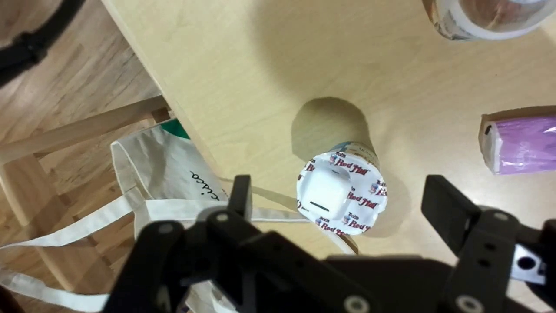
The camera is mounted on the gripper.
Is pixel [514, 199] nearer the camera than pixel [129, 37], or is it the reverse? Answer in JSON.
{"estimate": "pixel [514, 199]"}

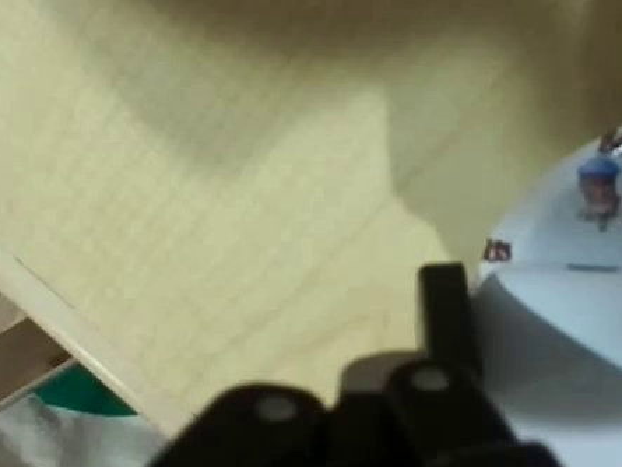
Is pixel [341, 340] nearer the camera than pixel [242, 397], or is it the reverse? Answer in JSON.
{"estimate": "pixel [242, 397]"}

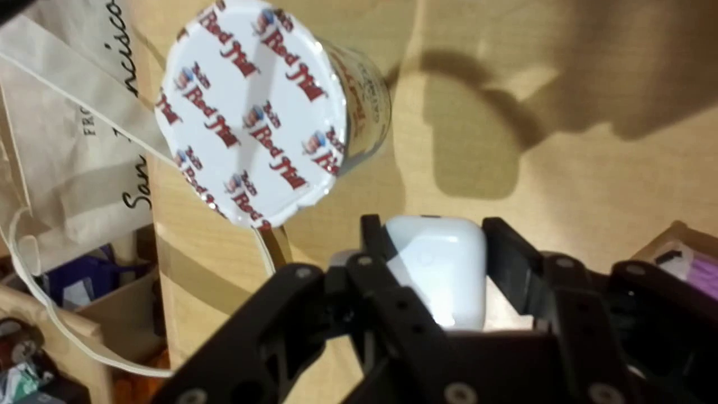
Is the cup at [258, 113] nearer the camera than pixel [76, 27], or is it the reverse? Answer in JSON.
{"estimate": "cup at [258, 113]"}

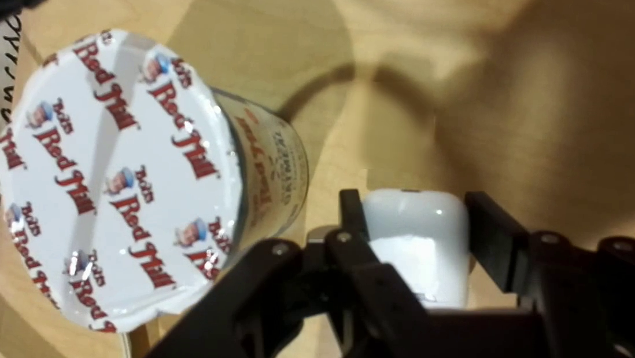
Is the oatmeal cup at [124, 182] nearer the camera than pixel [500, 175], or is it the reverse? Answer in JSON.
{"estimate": "oatmeal cup at [124, 182]"}

